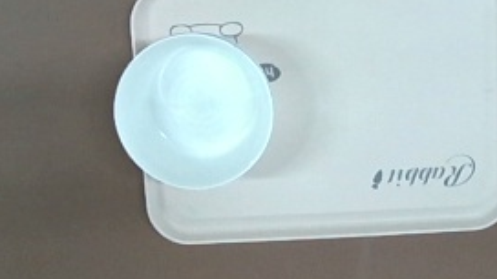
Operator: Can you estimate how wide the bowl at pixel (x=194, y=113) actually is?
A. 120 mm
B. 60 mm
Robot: A
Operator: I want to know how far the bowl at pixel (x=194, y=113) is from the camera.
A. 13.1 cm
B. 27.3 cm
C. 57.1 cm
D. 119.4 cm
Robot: C
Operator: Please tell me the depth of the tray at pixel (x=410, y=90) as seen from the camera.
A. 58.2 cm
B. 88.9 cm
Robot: A
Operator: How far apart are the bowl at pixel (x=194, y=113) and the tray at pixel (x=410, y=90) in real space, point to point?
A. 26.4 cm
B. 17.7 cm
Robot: B
